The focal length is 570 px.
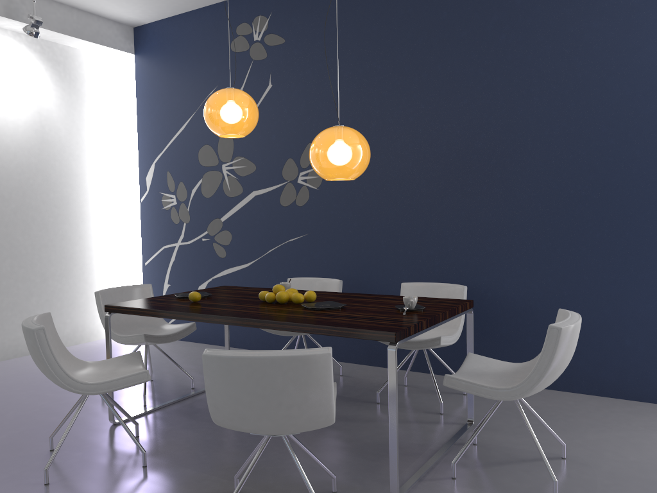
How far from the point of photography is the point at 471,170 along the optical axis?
4.45 metres

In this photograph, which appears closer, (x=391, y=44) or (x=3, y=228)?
(x=391, y=44)

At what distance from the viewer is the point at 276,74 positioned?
5391 mm

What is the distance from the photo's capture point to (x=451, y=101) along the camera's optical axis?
14.8 ft

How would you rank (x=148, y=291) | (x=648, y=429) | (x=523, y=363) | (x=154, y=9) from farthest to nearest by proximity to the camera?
(x=154, y=9) → (x=148, y=291) → (x=648, y=429) → (x=523, y=363)

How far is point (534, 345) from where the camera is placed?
4.27 metres

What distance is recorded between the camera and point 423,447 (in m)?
3.22

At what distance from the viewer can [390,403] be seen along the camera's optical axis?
2.59m

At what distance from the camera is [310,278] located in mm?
4849

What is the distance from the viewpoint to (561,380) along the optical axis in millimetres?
4179

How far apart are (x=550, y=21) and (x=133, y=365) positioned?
12.0 ft

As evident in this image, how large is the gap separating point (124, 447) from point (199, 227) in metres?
3.04

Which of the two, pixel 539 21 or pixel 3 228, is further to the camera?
pixel 3 228

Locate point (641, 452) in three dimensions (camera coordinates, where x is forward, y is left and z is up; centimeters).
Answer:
(309, -170, -112)

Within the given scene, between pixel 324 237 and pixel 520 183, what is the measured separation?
179cm

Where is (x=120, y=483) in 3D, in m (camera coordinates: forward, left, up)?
(2.85, 1.04, -1.19)

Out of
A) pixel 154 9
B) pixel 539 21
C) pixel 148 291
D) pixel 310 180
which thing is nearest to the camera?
pixel 539 21

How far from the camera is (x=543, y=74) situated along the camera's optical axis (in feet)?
13.6

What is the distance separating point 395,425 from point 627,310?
2244 millimetres

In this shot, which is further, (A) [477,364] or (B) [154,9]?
(B) [154,9]

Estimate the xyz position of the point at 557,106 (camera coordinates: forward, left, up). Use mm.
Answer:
(4094, -1650, 1004)

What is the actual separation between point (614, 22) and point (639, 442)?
2.72 m

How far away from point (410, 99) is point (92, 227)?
3809 millimetres
